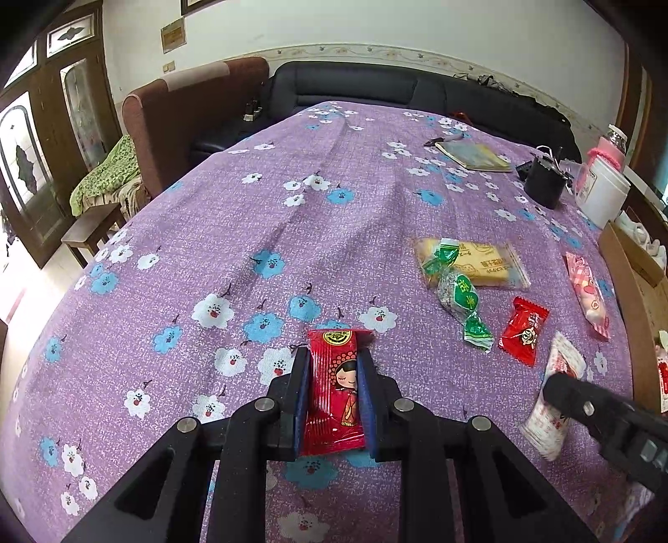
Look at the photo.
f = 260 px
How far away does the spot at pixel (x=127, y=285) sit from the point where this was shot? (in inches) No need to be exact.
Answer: about 6in
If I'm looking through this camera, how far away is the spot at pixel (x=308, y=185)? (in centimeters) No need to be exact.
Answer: about 23cm
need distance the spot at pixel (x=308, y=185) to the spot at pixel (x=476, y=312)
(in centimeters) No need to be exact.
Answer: about 18cm
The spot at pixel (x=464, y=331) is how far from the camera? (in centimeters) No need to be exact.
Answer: about 13cm
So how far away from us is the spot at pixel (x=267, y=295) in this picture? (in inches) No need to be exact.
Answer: about 6in
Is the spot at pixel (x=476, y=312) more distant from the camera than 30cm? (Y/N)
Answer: N
